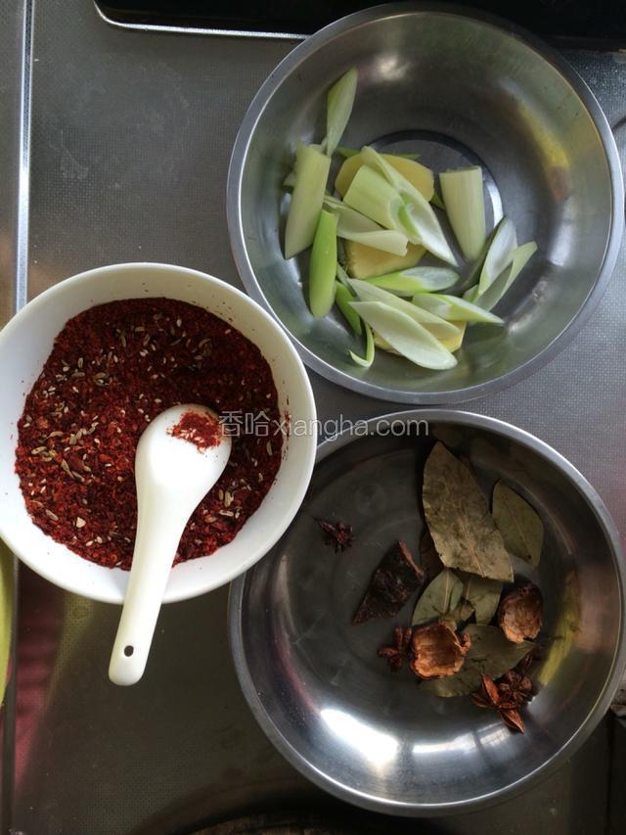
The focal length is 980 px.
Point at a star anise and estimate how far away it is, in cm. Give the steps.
Position in the image: (506, 696)
Opposite edges: (480, 685), (524, 704)
Size in the image = √((524 - 480)² + (704 - 685)²) = 48 px
Real size ≈ 2.5 cm
Distance = focal length · real size / size in the image = 980 · 2.5 / 48 = 51.0 cm
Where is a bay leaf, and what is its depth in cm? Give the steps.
Position in the image: (462, 518)
Opposite edges: (430, 452), (492, 579)
Size in the image = √((492 - 430)² + (579 - 452)²) = 141 px
Real size ≈ 7.3 cm
Distance = focal length · real size / size in the image = 980 · 7.3 / 141 = 50.7 cm
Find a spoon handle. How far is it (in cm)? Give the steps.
Position in the image: (144, 590)
Opposite edges: (122, 682), (161, 502)
Size in the image = √((161 - 122)² + (682 - 502)²) = 184 px
Real size ≈ 7.9 cm
Distance = focal length · real size / size in the image = 980 · 7.9 / 184 = 42.1 cm
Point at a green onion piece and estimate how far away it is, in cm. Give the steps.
Position in the image: (412, 209)
Opposite edges: (366, 145), (452, 265)
Size in the image = √((452 - 366)² + (265 - 145)²) = 148 px
Real size ≈ 7.7 cm
Distance = focal length · real size / size in the image = 980 · 7.7 / 148 = 51.0 cm
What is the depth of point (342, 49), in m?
0.500
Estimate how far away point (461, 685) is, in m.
0.519
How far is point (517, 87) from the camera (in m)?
0.516
